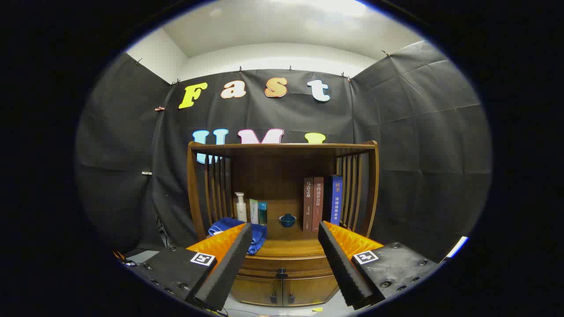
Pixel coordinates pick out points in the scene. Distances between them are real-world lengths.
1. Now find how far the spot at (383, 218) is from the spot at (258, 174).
around 896 millimetres
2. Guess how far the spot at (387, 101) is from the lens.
around 799 millimetres
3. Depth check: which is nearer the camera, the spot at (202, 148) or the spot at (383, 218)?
the spot at (202, 148)
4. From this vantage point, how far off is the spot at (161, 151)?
around 918 millimetres
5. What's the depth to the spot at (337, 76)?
around 1207 millimetres
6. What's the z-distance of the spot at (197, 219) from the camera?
around 347 millimetres
